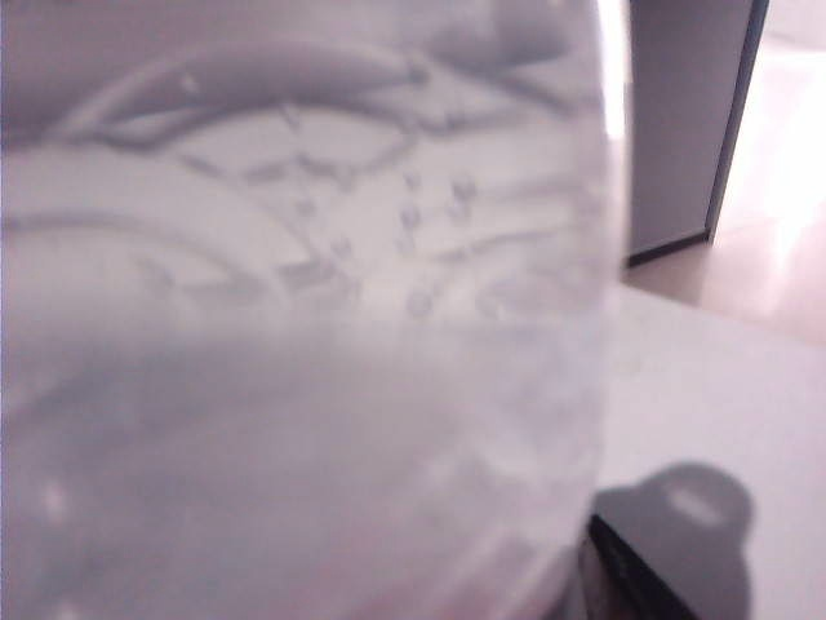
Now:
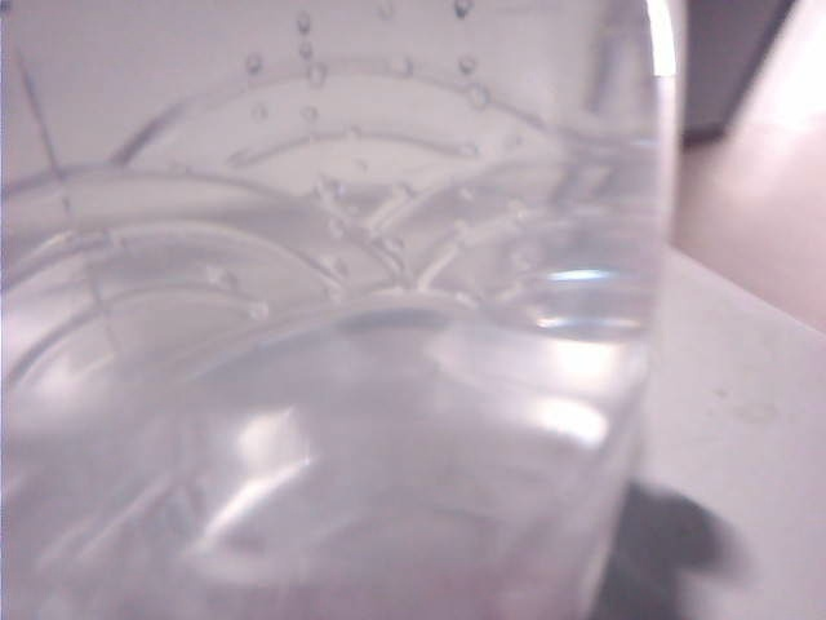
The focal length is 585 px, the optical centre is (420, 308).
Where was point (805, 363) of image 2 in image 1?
[682, 330]
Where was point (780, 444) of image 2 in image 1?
[648, 389]
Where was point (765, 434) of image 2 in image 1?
[634, 383]
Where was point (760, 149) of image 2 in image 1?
[748, 246]
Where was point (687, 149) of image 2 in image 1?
[675, 253]
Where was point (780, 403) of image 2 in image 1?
[652, 360]
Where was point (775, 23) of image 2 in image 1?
[732, 132]
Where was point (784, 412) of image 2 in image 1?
[655, 366]
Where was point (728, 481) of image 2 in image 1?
[592, 419]
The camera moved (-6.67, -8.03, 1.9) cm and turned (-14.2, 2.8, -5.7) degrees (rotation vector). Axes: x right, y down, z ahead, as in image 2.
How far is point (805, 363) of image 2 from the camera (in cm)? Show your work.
In image 1: (682, 330)
Lens distortion: small
Without the rotation = (682, 330) rotated by (14.2, -2.8, 5.7) degrees = (656, 209)
Disparity in y = 209 − 363 = -154 px
Pixels from centre = 209 − 308 = -99 px
Depth = (focal length × move down − pixels from centre × move ahead) / disparity = (585 × (-8.03) − (-99) × 1.9) / (-154) = (-4697.55 − (-188.1)) / (-154) = -4509.45 / (-154) = 29.3 cm
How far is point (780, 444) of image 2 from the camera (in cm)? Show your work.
In image 1: (648, 389)
Lens distortion: small
Without the rotation = (648, 389) rotated by (14.2, -2.8, 5.7) degrees = (612, 264)
Disparity in y = 264 − 444 = -180 px
Pixels from centre = 264 − 308 = -44 px
Depth = (focal length × move down − pixels from centre × move ahead) / disparity = (585 × (-8.03) − (-44) × 1.9) / (-180) = (-4697.55 − (-83.6)) / (-180) = -4613.95 / (-180) = 25.6 cm
